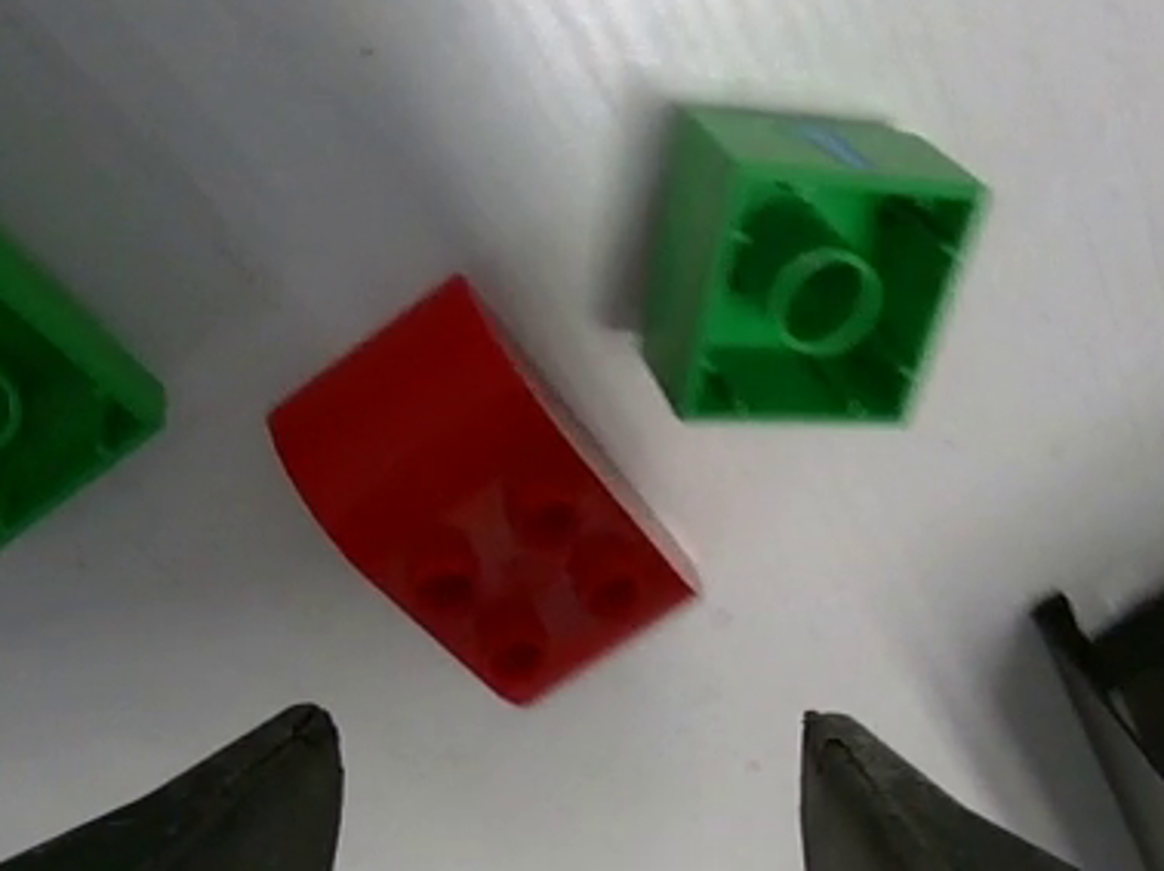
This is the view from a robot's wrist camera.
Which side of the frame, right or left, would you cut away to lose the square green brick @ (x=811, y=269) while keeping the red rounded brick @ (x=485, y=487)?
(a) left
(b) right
b
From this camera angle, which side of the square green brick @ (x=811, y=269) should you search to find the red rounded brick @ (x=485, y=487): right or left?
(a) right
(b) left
b
